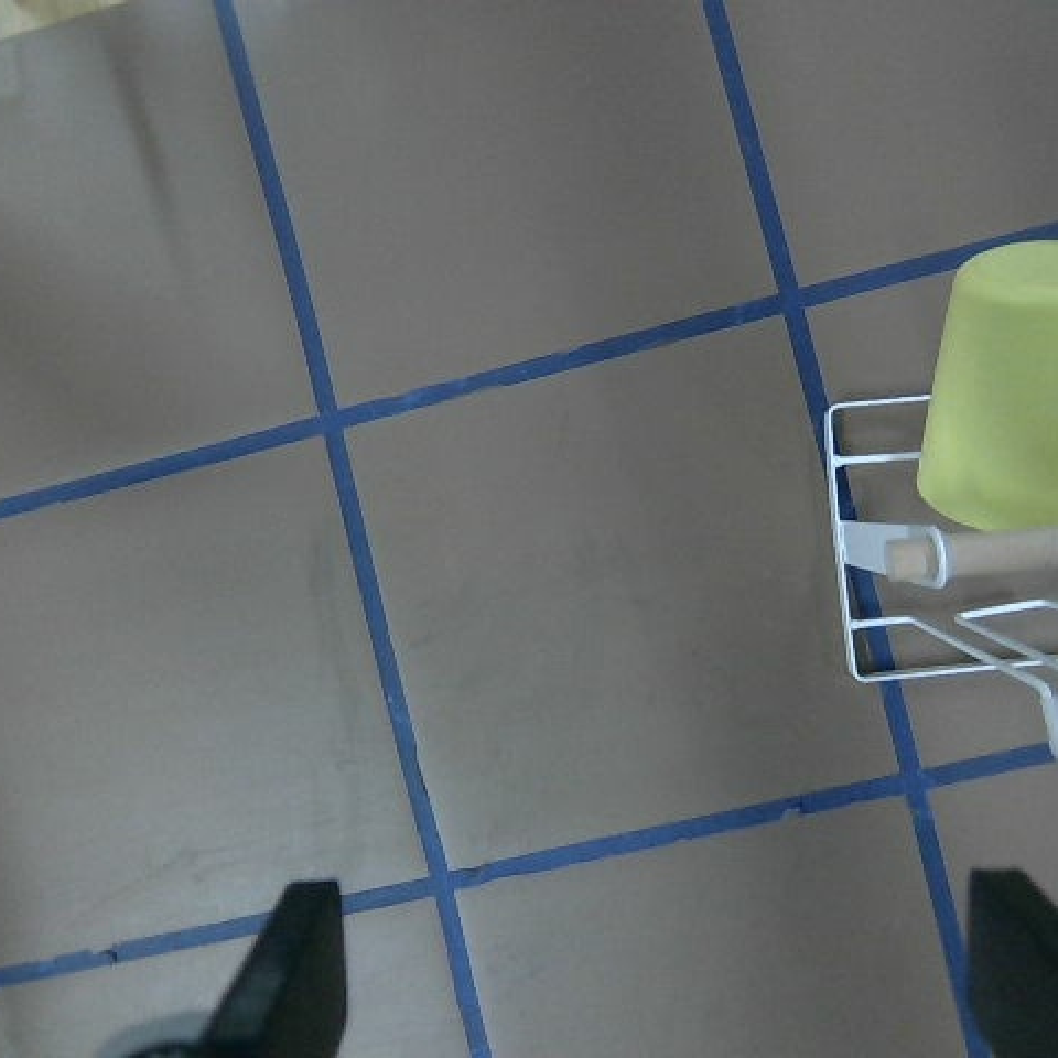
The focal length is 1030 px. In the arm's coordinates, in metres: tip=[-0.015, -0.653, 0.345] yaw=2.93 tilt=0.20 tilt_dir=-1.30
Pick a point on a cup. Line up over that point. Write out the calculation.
Cup: pixel (1032, 441)
Where the gripper would land: (667, 689)
Gap right in the picture: about 0.124 m
Gap up in the picture: about 0.094 m
Picture right, in the arm's axes = (cos(yaw), sin(yaw)) = (cos(2.93), sin(2.93)) = (-0.978, 0.210)
Picture up, in the arm's axes = (-sin(yaw), cos(yaw)) = (-0.210, -0.978)
Move = gap right * picture right + gap up * picture up = 0.124 * (-0.978, 0.210) + 0.094 * (-0.210, -0.978) = (-0.141, -0.066) m
Target = tip + move = (-0.015, -0.653) + (-0.141, -0.066) = (-0.156, -0.719) m
Distance to move = sqrt((-0.141)^2 + (-0.066)^2) = 0.156 m
Lined up already (within 0.02 m)? 0.156 >= 0.02, so no
